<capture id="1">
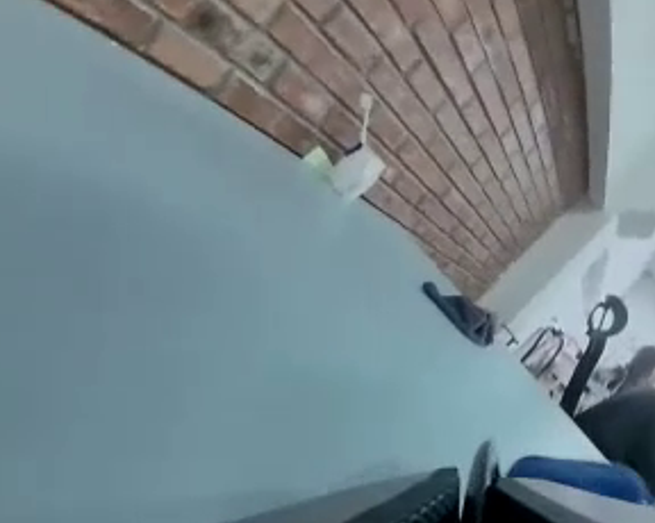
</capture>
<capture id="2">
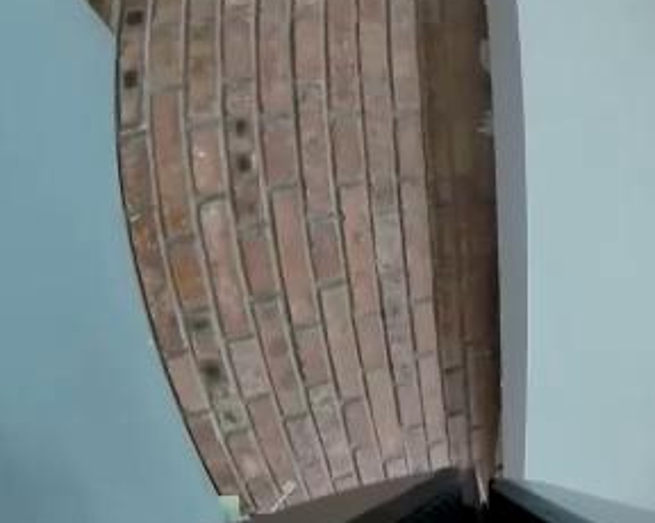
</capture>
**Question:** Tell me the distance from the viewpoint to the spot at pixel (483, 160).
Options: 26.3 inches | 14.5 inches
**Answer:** 26.3 inches

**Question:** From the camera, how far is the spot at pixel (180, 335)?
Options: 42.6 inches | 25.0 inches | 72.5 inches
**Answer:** 25.0 inches

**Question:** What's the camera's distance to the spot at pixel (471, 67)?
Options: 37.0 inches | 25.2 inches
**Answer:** 25.2 inches

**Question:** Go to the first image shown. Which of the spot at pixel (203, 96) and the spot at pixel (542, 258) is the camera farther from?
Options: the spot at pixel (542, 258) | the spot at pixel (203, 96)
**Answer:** the spot at pixel (542, 258)

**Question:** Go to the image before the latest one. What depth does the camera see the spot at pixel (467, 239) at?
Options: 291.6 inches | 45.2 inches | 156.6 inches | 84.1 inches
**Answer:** 45.2 inches

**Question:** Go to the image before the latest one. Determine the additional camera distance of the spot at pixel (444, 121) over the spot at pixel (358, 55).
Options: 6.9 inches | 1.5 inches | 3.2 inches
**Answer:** 6.9 inches

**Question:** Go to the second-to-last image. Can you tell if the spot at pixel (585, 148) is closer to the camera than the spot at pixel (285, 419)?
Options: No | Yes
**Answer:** No

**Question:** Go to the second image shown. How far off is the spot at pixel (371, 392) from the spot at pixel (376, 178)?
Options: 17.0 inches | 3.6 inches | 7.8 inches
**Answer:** 17.0 inches

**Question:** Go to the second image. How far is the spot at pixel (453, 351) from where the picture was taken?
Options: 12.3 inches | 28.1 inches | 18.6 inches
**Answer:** 28.1 inches

